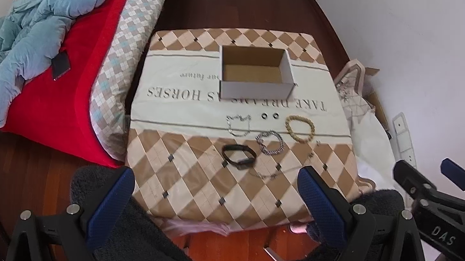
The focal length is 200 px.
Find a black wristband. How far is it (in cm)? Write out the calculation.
Position in the image: (249, 161)
Edge pixels: (221, 154), (255, 158)
Span in the image = sqrt((255 - 221)**2 + (158 - 154)**2) = 34 px
Physical span ~ 7.6 cm
Distance from the camera = focal length * physical span / span in the image = 200 * 7.6 / 34 = 44.7 cm
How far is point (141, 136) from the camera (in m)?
0.445
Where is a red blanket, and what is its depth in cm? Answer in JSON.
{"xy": [49, 113], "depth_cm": 45.5}
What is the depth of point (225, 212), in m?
0.365
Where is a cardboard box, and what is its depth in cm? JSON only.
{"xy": [251, 71], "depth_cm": 54.1}
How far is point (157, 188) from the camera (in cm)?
38.7
